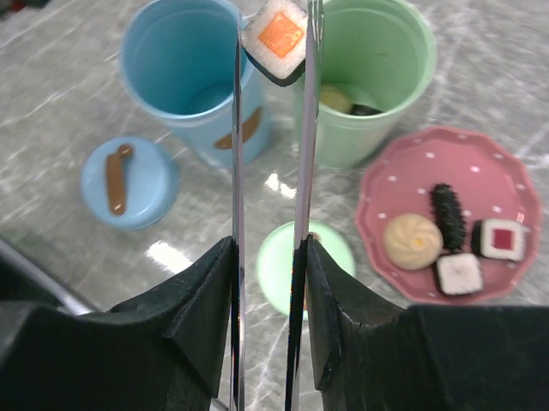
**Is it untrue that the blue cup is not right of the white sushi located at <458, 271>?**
No

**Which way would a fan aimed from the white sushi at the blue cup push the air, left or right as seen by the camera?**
Left

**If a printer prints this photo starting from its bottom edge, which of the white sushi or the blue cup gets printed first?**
The white sushi

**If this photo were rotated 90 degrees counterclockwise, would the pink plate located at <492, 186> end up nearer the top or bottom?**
Top

